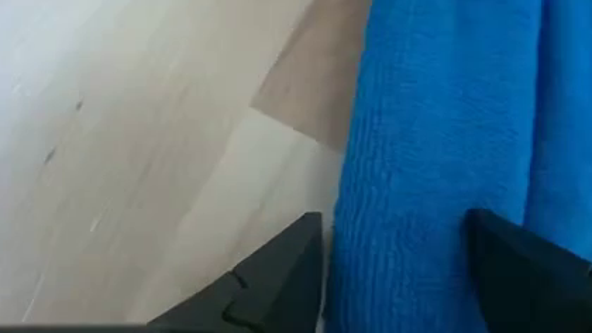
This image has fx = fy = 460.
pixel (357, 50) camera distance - 12.5 centimeters
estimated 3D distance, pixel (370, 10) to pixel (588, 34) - 6.3 centimeters
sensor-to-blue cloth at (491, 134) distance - 10.7 centimeters
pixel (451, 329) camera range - 9.9 centimeters
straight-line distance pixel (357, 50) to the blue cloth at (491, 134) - 4.3 centimeters
